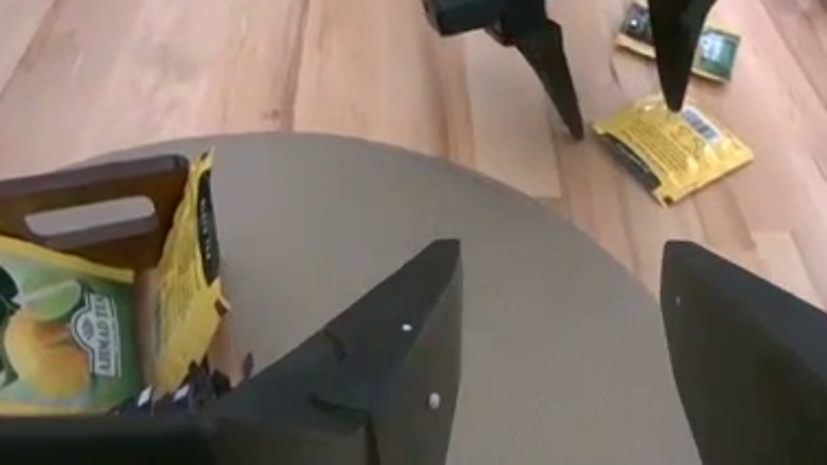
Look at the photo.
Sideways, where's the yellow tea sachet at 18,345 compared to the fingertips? 15.6 centimetres to the left
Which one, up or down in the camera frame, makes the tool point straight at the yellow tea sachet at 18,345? down
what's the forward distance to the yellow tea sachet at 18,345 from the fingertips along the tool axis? 8.1 centimetres
